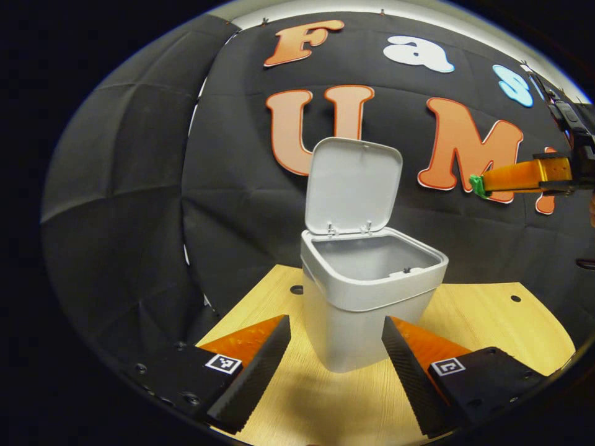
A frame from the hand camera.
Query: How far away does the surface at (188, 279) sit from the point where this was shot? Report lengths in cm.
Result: Approx. 73.8 centimetres
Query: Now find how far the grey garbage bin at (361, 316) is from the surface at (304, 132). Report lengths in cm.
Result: Approx. 55.9 centimetres
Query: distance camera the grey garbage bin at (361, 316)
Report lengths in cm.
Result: Approx. 23.4 centimetres
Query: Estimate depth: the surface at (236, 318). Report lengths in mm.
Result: Approx. 498 millimetres
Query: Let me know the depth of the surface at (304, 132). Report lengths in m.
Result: Approx. 0.547 metres
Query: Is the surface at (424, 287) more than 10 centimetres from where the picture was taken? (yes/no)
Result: Yes
